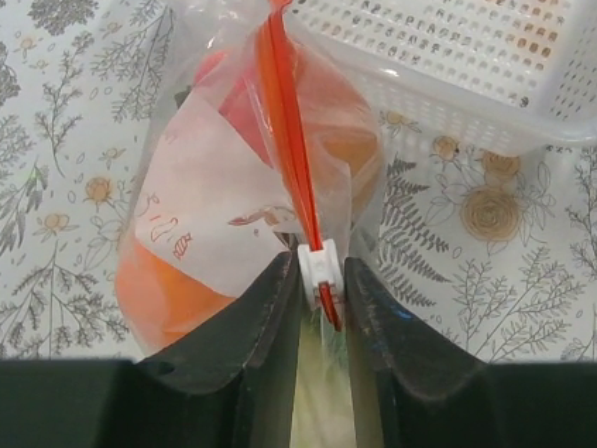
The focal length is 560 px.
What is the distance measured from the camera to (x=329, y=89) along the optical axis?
204 millimetres

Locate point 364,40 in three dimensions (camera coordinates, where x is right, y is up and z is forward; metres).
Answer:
(0.052, 0.143, 0.425)

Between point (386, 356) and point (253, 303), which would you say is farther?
point (253, 303)

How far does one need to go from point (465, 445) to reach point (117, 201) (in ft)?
1.292

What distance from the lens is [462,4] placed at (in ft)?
1.395

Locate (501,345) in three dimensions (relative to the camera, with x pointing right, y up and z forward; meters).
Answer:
(0.127, -0.076, 0.341)

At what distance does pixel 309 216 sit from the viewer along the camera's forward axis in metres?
0.145

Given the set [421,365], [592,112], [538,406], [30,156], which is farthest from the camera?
[30,156]

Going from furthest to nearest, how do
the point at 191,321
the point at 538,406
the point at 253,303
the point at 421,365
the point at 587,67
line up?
the point at 587,67, the point at 191,321, the point at 253,303, the point at 421,365, the point at 538,406

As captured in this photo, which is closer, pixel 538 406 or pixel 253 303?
pixel 538 406

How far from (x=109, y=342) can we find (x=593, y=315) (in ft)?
1.020

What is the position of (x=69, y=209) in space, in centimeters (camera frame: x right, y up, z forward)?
(-16.4, 1.0, 40.5)

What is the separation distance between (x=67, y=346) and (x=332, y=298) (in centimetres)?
29.1

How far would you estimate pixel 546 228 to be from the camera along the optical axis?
36.2 cm

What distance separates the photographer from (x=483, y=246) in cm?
36.3

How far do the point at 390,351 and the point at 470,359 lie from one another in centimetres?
1.2

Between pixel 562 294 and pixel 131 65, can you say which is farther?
pixel 131 65

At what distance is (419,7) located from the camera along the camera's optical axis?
429 millimetres

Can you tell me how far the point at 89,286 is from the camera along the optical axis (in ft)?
1.260

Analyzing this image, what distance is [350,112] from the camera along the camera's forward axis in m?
0.206

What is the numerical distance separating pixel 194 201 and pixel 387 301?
0.311ft

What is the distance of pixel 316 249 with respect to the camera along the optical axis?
138mm

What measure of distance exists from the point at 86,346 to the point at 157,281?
20.0 cm
